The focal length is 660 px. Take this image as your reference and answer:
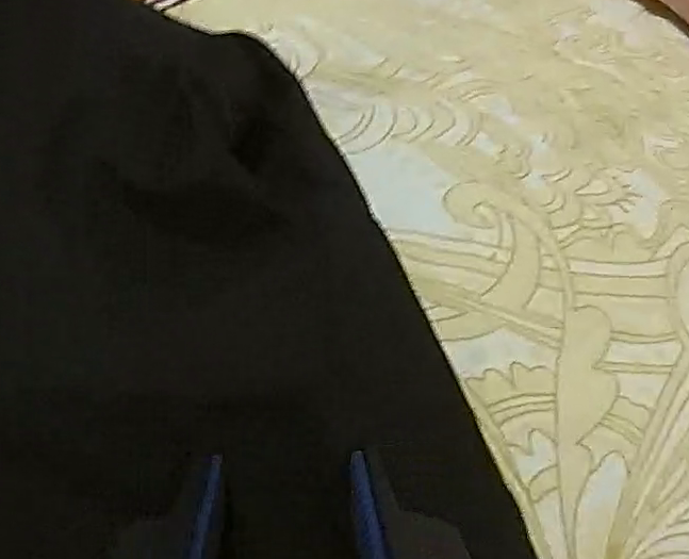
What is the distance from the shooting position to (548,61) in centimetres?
22.3

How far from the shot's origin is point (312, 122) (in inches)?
6.78

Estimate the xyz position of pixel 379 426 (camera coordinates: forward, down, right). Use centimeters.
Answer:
(12.8, 2.9, 0.7)

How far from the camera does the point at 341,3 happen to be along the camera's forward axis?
0.238 meters

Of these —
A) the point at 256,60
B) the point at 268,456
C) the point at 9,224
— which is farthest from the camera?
the point at 256,60

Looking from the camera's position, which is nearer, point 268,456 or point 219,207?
point 268,456

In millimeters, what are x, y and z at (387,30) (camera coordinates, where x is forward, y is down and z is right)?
(227, -89, 16)

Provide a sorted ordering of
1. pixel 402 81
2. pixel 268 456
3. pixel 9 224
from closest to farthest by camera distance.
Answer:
pixel 268 456, pixel 9 224, pixel 402 81

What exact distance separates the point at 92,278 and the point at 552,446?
10.8 cm

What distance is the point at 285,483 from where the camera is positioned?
119 millimetres

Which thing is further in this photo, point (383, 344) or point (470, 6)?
point (470, 6)

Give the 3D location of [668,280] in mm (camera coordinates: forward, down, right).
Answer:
(170, 0, 90)

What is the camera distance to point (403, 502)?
4.68 inches

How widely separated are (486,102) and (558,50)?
0.051 m

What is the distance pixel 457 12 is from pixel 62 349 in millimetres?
190

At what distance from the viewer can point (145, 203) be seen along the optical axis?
149mm

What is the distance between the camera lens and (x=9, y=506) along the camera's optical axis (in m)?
0.112

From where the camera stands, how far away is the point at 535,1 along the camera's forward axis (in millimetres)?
250

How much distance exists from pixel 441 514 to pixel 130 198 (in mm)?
98

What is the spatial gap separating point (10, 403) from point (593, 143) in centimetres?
18.1

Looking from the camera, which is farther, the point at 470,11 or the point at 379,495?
the point at 470,11

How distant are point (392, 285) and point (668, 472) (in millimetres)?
79

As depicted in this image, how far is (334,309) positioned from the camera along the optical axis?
142mm
